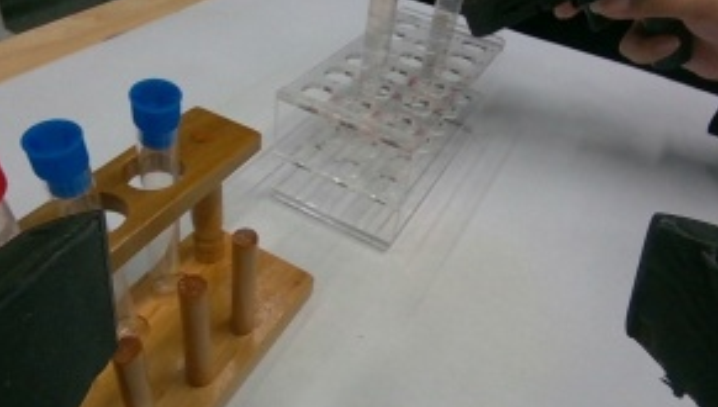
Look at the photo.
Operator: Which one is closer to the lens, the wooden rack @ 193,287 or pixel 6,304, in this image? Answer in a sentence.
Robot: Pixel 6,304 is closer.
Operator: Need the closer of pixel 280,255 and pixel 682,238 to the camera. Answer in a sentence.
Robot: The closer one is pixel 682,238.
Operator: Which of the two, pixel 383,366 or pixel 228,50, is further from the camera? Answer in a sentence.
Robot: Pixel 228,50 sits farther back.
